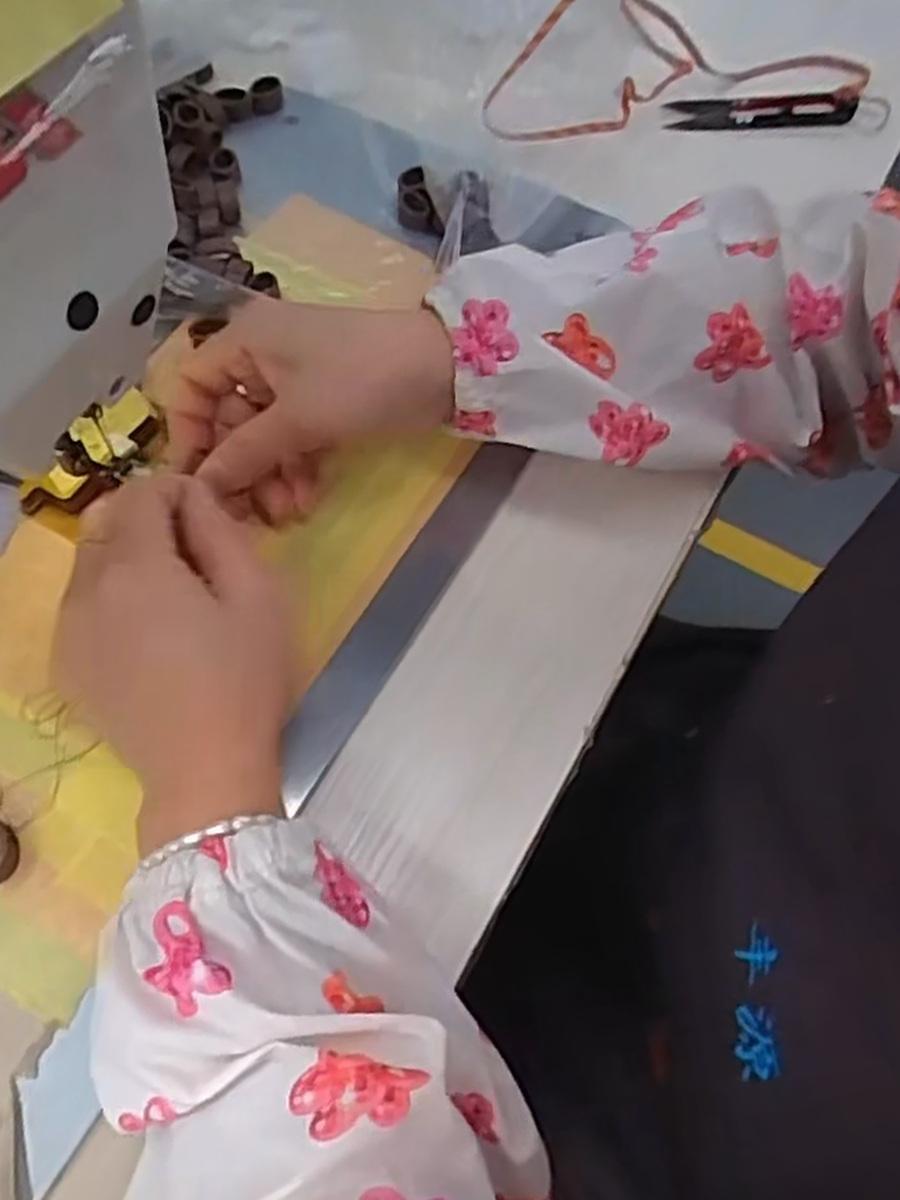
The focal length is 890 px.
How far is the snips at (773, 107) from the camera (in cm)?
50.4
